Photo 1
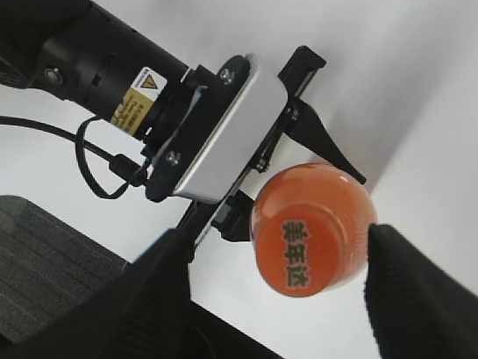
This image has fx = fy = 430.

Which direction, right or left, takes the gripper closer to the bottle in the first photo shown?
right
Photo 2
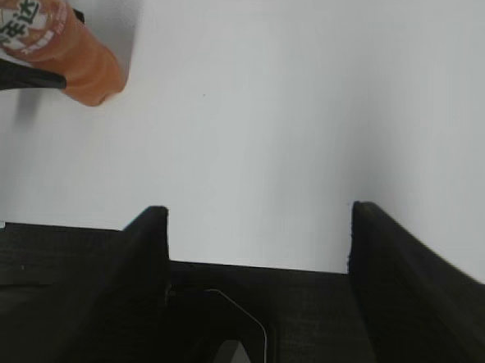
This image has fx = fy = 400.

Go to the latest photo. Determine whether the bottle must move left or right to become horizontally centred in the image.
right
